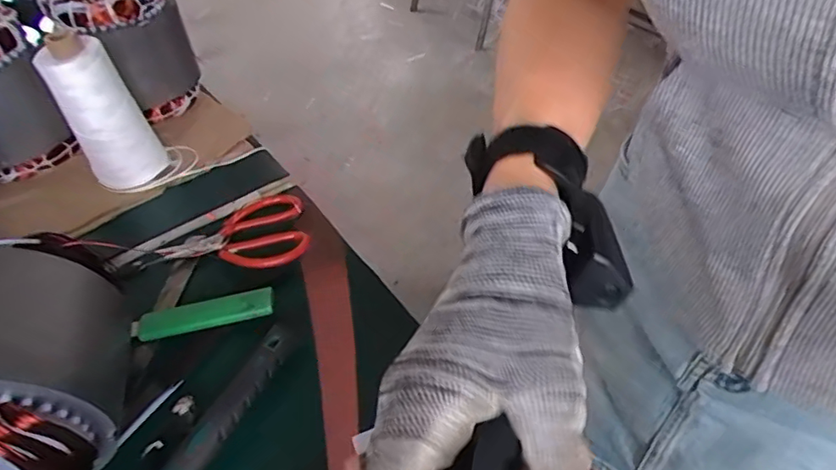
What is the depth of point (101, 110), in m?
0.525
